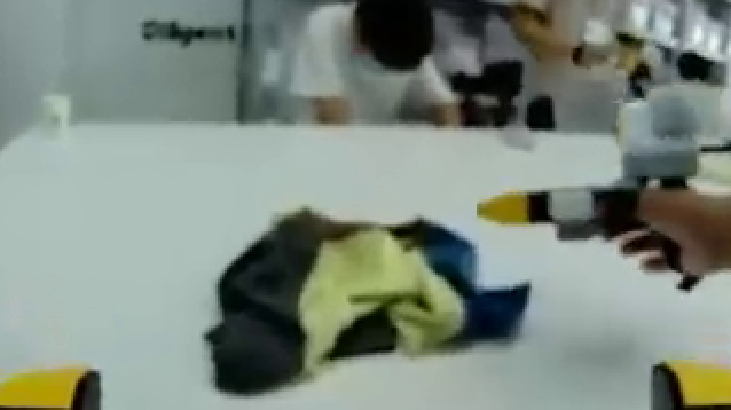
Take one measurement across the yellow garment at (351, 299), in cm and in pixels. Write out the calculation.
Physical size ≈ 12.3 cm
Edges: (299, 309), (446, 282)
Size in the image = √((446 − 299)² + (309 − 282)²) = 149 px
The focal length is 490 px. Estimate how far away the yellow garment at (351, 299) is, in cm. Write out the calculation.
Distance from the camera = focal length × physical size / size in the image = 490 × 12.3 / 149 = 40.4 cm
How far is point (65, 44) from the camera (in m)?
2.048
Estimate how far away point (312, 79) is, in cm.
133.0
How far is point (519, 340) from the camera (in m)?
0.392
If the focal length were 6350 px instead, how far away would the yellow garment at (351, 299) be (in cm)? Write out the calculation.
Distance from the camera = focal length × physical size / size in the image = 6350 × 12.3 / 149 = 524.2 cm
